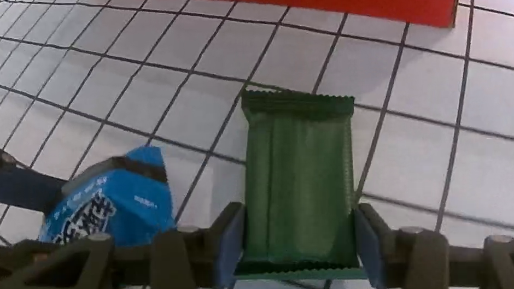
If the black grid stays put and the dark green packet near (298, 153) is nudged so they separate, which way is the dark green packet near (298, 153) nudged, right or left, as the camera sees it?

right

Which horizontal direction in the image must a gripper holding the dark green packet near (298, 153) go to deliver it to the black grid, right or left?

left

